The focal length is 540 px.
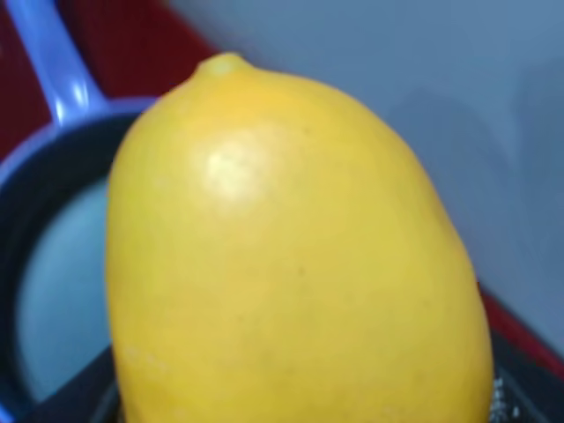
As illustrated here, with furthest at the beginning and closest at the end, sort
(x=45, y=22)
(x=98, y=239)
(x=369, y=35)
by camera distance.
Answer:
(x=369, y=35) > (x=98, y=239) > (x=45, y=22)

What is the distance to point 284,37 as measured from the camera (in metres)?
0.256

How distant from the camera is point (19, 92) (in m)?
0.244

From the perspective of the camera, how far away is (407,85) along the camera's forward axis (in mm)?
261

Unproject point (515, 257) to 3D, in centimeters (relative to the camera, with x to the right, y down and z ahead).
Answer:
(11.2, 2.2, 26.2)

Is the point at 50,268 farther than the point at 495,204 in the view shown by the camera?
No

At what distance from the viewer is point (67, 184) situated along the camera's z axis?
23.0 centimetres

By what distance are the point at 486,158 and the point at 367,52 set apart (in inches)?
3.03

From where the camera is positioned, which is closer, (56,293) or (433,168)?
(56,293)

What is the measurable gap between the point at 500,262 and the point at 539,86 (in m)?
0.092

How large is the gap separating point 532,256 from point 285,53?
15.2 cm

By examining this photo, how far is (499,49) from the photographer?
0.278 metres

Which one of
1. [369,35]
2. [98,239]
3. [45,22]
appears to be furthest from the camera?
[369,35]

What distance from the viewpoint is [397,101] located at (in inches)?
10.14

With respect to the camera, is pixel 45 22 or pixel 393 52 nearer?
pixel 45 22

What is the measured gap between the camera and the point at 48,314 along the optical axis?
22.4 centimetres

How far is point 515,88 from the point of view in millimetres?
274

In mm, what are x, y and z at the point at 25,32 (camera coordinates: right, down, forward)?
(-99, -69, 209)

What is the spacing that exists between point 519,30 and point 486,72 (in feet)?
0.106

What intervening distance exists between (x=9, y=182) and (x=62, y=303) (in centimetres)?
5.5

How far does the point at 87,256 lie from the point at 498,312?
199 mm

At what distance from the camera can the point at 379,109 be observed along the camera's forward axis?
255 mm

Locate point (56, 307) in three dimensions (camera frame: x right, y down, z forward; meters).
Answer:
(-0.095, 0.040, 0.226)
